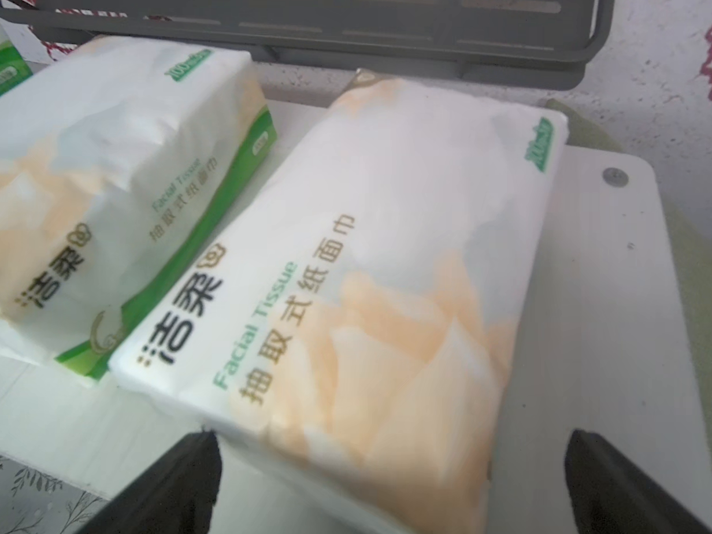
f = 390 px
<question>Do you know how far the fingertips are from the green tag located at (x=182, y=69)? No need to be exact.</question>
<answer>16 centimetres.</answer>
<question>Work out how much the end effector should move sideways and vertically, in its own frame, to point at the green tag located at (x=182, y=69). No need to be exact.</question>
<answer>9 centimetres to the left, 7 centimetres up.</answer>
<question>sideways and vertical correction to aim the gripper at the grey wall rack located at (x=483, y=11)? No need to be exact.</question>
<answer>7 centimetres to the right, 10 centimetres up.</answer>
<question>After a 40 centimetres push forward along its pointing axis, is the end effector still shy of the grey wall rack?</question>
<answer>No.</answer>
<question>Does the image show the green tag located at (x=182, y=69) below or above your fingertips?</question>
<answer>Above.</answer>
